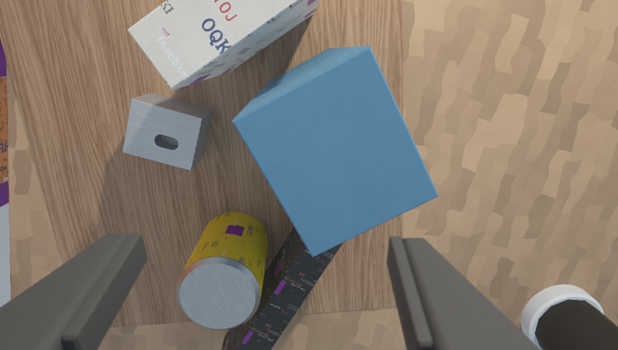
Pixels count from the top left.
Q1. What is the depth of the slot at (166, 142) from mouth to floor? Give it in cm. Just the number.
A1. 1.9

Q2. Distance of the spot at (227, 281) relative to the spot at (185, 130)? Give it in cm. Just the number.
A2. 13.9

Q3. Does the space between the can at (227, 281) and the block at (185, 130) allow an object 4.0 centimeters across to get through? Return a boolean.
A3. true

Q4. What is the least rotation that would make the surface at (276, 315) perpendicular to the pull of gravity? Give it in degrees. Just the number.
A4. 0

